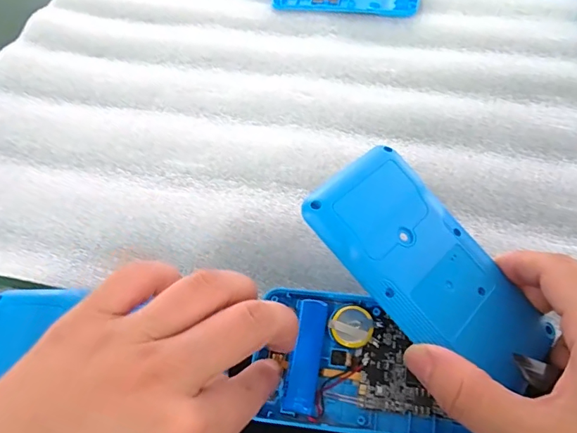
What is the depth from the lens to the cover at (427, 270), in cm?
19.5
